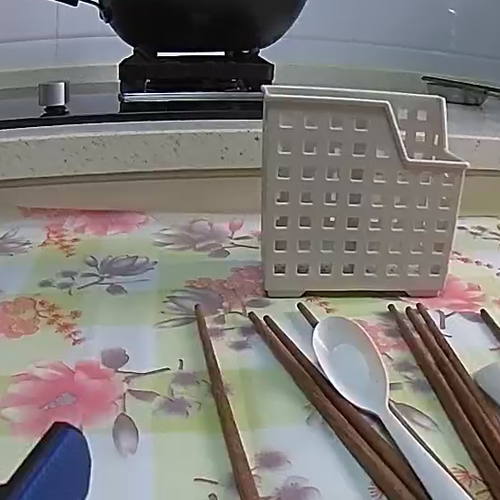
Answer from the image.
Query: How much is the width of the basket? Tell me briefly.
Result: 144mm wide.
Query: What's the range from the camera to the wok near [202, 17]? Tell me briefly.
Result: Estimated at 671mm.
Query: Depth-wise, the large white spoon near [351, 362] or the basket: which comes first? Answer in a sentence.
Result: It looks like the large white spoon is nearer.
